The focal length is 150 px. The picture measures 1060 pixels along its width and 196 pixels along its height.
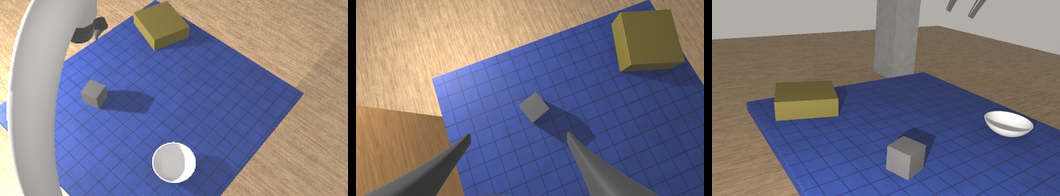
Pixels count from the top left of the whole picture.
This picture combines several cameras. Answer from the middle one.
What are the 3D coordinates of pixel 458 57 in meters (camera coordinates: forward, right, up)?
(1.191, -0.550, 0.311)

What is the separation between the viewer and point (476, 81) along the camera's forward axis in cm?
48.1

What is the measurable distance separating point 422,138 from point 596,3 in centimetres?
151.9

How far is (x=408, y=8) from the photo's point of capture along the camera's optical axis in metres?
1.28

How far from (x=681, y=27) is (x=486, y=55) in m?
1.55

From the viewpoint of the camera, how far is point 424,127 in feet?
2.48

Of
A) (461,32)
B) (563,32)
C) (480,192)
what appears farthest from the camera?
(461,32)

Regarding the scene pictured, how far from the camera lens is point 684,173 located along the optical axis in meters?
0.42

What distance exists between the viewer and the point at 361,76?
1.17m

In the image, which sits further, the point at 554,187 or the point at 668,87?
the point at 668,87

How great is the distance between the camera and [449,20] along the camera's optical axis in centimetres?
125.5

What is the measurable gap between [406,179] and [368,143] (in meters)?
0.61

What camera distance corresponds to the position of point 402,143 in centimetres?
59.6

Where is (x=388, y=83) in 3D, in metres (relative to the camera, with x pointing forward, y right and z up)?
(1.155, -1.060, 0.107)

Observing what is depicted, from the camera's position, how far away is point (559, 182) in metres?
0.42

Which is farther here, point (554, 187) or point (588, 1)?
point (588, 1)

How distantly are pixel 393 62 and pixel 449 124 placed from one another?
1.15 meters
